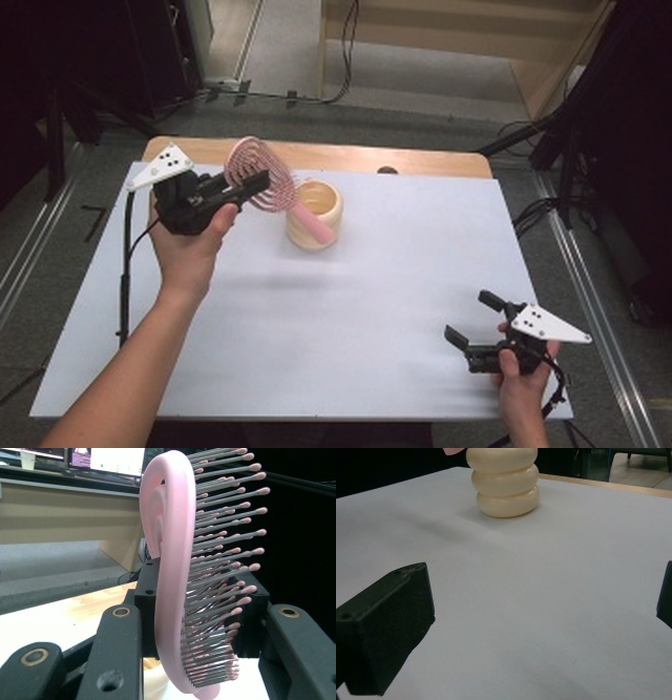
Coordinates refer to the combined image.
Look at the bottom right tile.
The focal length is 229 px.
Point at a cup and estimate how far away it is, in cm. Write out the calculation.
Position in the image: (507, 483)
Edges: (473, 483), (536, 483)
Apparent size = 536 − 473 = 63 px
Real size ≈ 9.2 cm
Depth = focal length × real size ÷ apparent size = 229 × 9.2 ÷ 63 = 33.4 cm
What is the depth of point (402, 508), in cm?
42.7
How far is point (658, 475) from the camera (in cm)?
278.9
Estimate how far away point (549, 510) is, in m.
0.360
